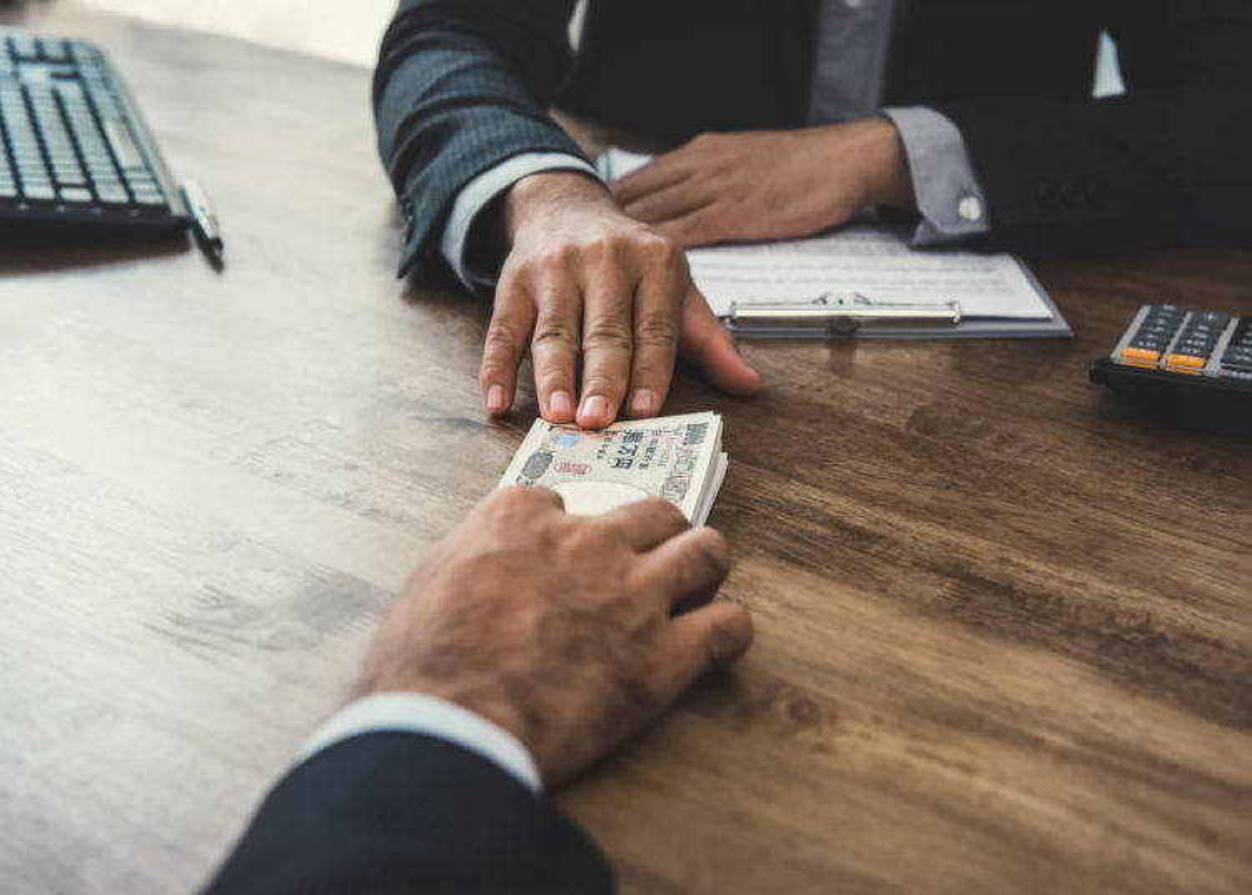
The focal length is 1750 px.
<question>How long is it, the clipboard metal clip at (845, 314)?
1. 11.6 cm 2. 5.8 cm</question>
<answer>1.</answer>
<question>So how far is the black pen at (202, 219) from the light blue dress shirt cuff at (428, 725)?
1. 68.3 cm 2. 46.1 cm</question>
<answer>2.</answer>
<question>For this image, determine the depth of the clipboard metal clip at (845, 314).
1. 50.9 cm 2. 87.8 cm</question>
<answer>2.</answer>
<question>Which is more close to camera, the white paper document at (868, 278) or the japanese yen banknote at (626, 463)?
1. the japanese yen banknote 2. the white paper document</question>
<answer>1.</answer>
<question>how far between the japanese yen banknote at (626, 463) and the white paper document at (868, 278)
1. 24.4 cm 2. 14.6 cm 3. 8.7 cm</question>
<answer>1.</answer>
